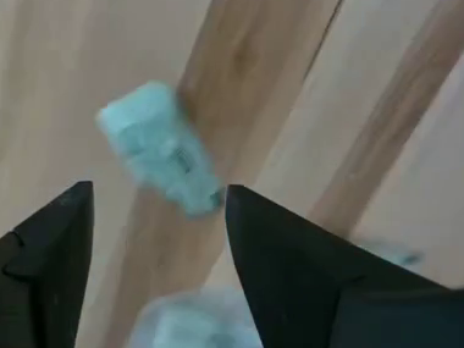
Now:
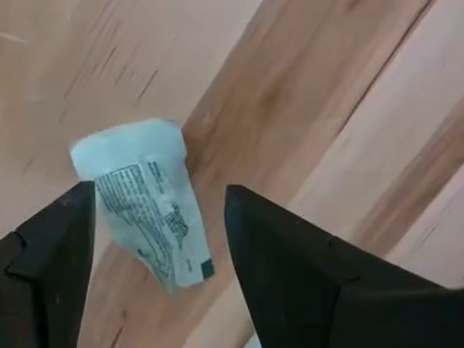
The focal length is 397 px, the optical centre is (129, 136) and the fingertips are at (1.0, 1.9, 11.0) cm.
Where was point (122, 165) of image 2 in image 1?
[135, 121]
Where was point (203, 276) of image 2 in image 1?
[213, 205]
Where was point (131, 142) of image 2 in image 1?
[138, 105]
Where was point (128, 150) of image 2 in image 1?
[138, 111]
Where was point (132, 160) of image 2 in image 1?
[141, 117]
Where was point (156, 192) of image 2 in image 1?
[160, 136]
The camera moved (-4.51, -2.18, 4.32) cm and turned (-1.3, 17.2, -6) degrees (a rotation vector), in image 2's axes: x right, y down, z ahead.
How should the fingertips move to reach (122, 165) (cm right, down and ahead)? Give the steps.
Same point in image 1: (135, 121)
Lens distortion: small
With the camera's turn undone = (135, 121) rotated by (1.3, -17.2, 6) degrees = (15, 105)
Parallax in x = 15 - 122 = -107 px
Pixels from centre = 15 - 129 = -114 px
Depth = (focal length * move right - pixels from centre * move ahead) / parallax = (397 * (-4.51) - (-114) * 4.32) / (-107) = (-1790.47 - (-492.48)) / (-107) = -1297.99 / (-107) = 12.1 cm
Right of the camera = (x - centre x) * depth / focal length = (122 - 129) * 12.1 / 397 = -0.2 cm
Down from the camera = (y - centre y) * depth / focal length = (165 - 136) * 12.1 / 397 = 0.9 cm
From the fingertips = (right, down, depth) - fingertips = (-0.2, 0.9, 12.1) - (1.0, 1.9, 11.0) = (-1.2, -1.0, 1.1) cm
If I closed now, would that point be between the fingertips? maybe
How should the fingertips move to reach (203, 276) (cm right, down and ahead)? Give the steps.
Same point in image 1: (213, 205)
Lens distortion: small
With the camera's turn undone = (213, 205) rotated by (1.3, -17.2, 6) degrees = (86, 197)
Parallax in x = 86 - 203 = -117 px
Pixels from centre = 86 - 129 = -43 px
Depth = (focal length * move right - pixels from centre * move ahead) / parallax = (397 * (-4.51) - (-43) * 4.32) / (-117) = (-1790.47 - (-185.76)) / (-117) = -1604.71 / (-117) = 13.7 cm
Right of the camera = (x - centre x) * depth / focal length = (203 - 129) * 13.7 / 397 = 2.6 cm
Down from the camera = (y - centre y) * depth / focal length = (276 - 136) * 13.7 / 397 = 4.8 cm
From the fingertips = (right, down, depth) - fingertips = (2.6, 4.8, 13.7) - (1.0, 1.9, 11.0) = (1.6, 2.9, 2.7) cm
If I closed now, would that point be between the fingertips? no
